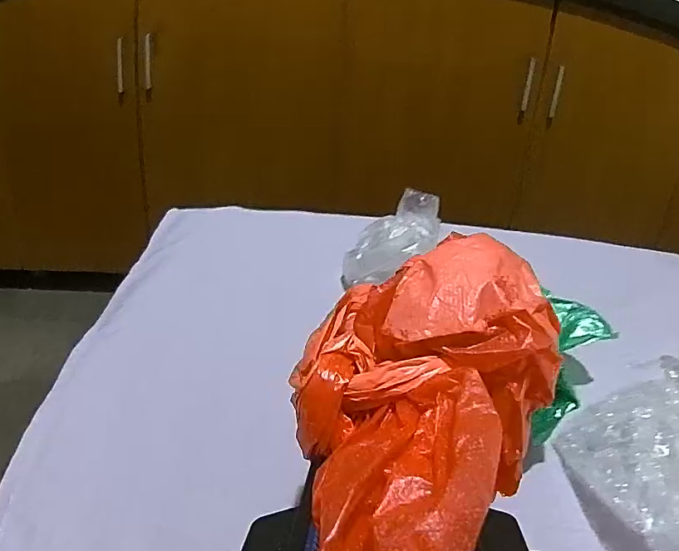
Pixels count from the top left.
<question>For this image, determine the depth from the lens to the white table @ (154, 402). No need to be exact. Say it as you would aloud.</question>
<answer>Twenty-two centimetres</answer>
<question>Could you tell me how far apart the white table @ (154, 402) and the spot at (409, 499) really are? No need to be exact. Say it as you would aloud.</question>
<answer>Seventeen centimetres</answer>
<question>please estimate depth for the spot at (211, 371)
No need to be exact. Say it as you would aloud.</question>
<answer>Twenty-four centimetres</answer>
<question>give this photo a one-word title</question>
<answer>plastics</answer>
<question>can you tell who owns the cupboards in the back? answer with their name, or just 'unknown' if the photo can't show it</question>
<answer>unknown</answer>
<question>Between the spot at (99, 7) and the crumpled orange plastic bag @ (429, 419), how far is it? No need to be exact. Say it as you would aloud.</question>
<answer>One hundred three centimetres</answer>
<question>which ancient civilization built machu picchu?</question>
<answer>the inca</answer>
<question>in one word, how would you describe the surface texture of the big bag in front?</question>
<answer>wrinkled</answer>
